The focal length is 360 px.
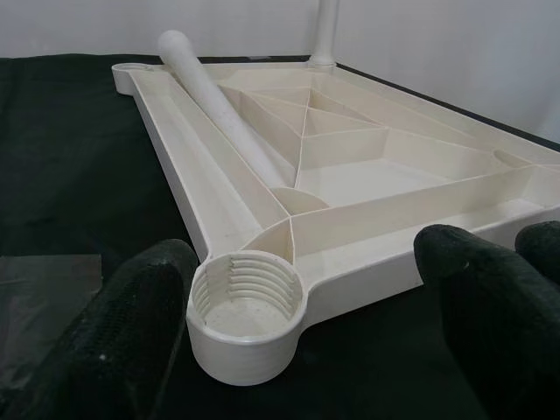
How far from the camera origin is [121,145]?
0.326 meters

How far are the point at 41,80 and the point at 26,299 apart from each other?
437 millimetres

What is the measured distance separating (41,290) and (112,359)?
0.149 m

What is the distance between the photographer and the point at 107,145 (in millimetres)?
324

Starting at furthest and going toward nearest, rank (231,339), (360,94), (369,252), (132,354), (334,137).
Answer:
(360,94) > (334,137) > (369,252) > (231,339) > (132,354)

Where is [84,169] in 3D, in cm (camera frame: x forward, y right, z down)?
(28.5, -16.0, -3.4)

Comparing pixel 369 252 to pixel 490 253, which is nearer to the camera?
pixel 490 253

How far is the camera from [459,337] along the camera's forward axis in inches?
3.08

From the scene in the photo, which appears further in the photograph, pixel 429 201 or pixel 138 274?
pixel 429 201

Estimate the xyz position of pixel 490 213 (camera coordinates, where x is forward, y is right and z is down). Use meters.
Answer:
(0.270, 0.157, 0.001)

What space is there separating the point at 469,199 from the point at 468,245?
0.658 ft

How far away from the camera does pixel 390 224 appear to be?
0.222 metres

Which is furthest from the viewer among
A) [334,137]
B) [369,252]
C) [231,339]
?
[334,137]

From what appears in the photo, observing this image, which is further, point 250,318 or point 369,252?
point 369,252

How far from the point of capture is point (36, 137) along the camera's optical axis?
0.328m

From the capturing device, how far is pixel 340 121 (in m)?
0.366

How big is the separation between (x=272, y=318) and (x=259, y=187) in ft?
0.285

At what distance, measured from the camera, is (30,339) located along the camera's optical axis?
152 mm

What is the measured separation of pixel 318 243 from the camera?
0.200 metres

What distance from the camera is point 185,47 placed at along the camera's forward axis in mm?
442

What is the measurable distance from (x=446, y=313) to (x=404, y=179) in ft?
0.819

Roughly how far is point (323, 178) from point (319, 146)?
0.028 metres

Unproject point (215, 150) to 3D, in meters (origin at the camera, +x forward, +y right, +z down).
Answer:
(0.276, -0.053, -0.048)
